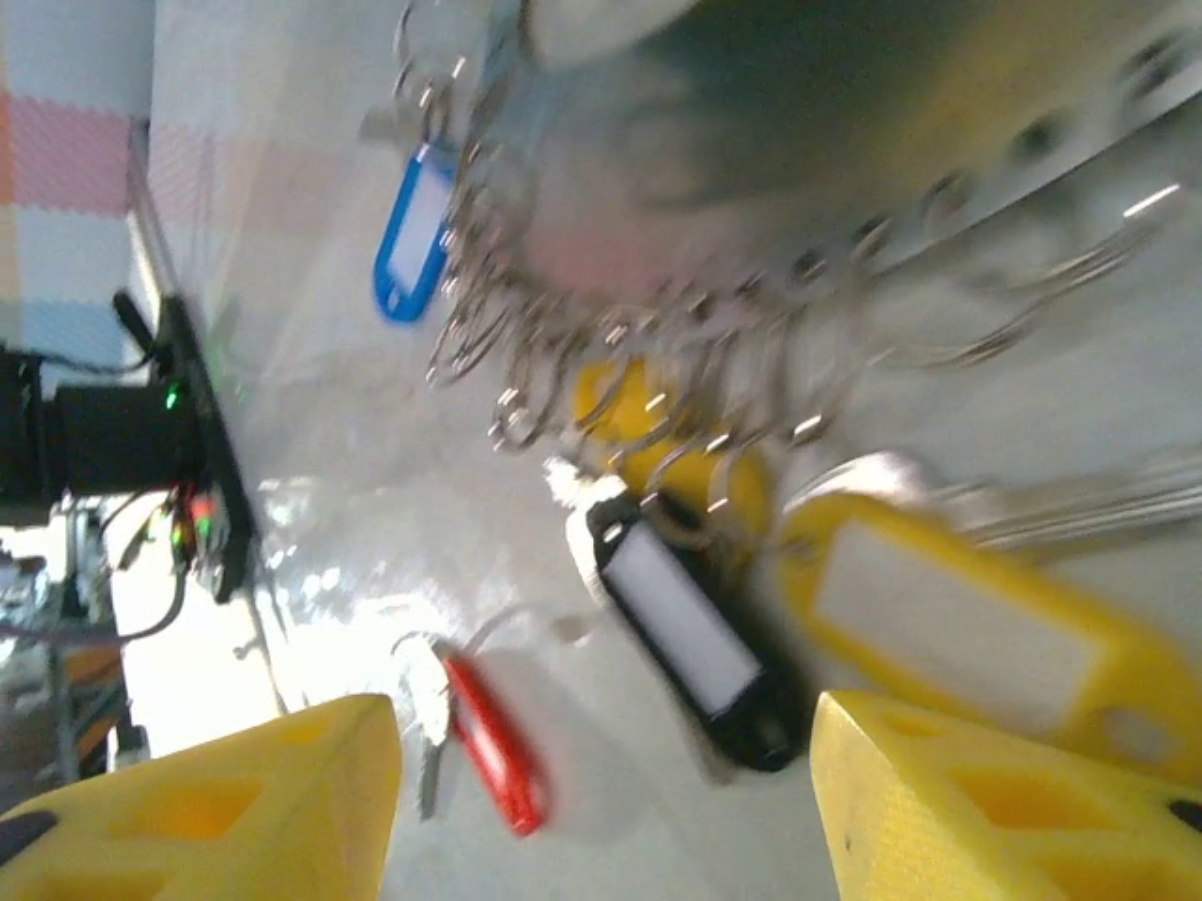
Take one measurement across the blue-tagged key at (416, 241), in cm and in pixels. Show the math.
Physical span ≈ 4.4 cm
Opposite edges: (390, 319), (443, 161)
Apparent span = sqrt((443 - 390)^2 + (319 - 161)^2) = 167 px
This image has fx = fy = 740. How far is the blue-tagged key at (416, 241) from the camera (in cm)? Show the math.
Depth = focal length * physical span / apparent span = 740 * 4.4 / 167 = 19.5 cm
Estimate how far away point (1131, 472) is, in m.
0.07
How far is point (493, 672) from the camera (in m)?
0.17
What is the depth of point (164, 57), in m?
0.44
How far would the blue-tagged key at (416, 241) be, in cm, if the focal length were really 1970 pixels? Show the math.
Depth = focal length * physical span / apparent span = 1970 * 4.4 / 167 = 51.9 cm
